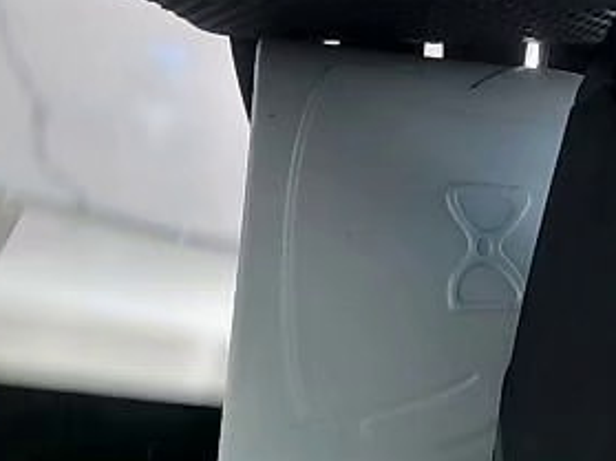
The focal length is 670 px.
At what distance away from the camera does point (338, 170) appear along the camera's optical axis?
0.302 ft

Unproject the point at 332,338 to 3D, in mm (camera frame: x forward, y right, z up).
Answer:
(95, 4, -15)

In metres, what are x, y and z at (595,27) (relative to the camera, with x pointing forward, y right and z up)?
(0.072, 0.033, 0.024)

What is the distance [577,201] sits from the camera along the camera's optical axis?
6.6cm

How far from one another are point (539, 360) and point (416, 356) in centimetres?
2.2

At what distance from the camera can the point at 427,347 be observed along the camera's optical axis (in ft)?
0.31

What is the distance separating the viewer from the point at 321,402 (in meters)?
0.10

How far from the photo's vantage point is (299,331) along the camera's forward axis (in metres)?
0.10

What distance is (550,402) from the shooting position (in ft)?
0.24

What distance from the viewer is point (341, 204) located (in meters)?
0.09

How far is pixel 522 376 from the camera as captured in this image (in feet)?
0.26

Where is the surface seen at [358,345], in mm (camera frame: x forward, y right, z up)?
(94, 7, -16)

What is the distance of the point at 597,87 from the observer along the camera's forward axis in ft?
0.20
